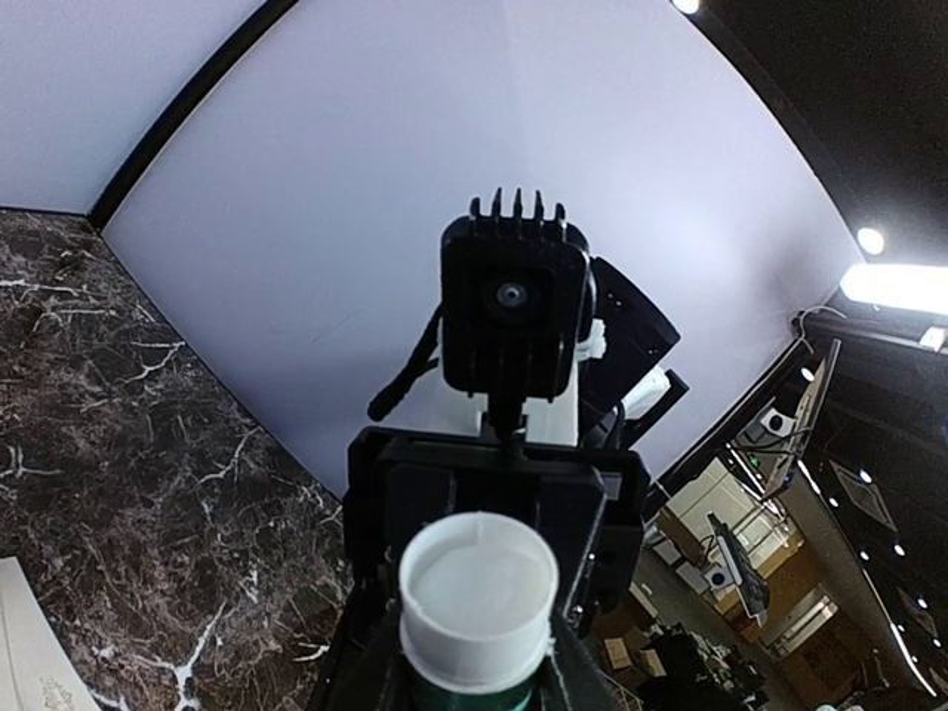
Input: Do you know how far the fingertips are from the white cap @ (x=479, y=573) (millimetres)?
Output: Approximately 36 millimetres
